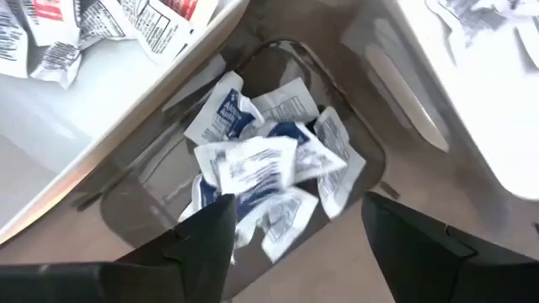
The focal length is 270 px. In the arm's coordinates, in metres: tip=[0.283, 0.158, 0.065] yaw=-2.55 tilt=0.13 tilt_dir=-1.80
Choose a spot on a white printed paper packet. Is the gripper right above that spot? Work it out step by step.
White printed paper packet: pixel (253, 165)
Spot straight below the gripper: (281, 166)
Offset right in the picture ≈ -0.016 m
Offset up in the picture ≈ 0.000 m
Picture right, in the arm's axes = (cos(yaw), sin(yaw)) = (cos(-2.55), sin(-2.55)) = (-0.830, -0.558)
Picture up, in the arm's axes = (-sin(yaw), cos(yaw)) = (0.558, -0.830)
Move = offset right × picture right + offset up × picture up = -0.016 × (-0.830, -0.558) + 0.000 × (0.558, -0.830) = (0.013, 0.009) m
Target = tip + move = (0.283, 0.158) + (0.013, 0.009) = (0.296, 0.167) m
Length of the move = √(0.013² + 0.009²) = 0.016 m
Lined up (within 0.02 m)? 0.016 < 0.02, so yes
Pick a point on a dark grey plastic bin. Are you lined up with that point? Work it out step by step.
Dark grey plastic bin: pixel (135, 203)
Spot straight below the gripper: (281, 166)
Offset right in the picture ≈ -0.094 m
Offset up in the picture ≈ -0.030 m
Picture right, in the arm's axes = (cos(yaw), sin(yaw)) = (cos(-2.55), sin(-2.55)) = (-0.830, -0.558)
Picture up, in the arm's axes = (-sin(yaw), cos(yaw)) = (0.558, -0.830)
Move = offset right × picture right + offset up × picture up = -0.094 × (-0.830, -0.558) + (-0.030) × (0.558, -0.830) = (0.061, 0.077) m
Target = tip + move = (0.283, 0.158) + (0.061, 0.077) = (0.344, 0.235) m
Length of the move = √(0.061² + 0.077²) = 0.098 m
Lined up (within 0.02 m)? 0.098 ≥ 0.02, so no
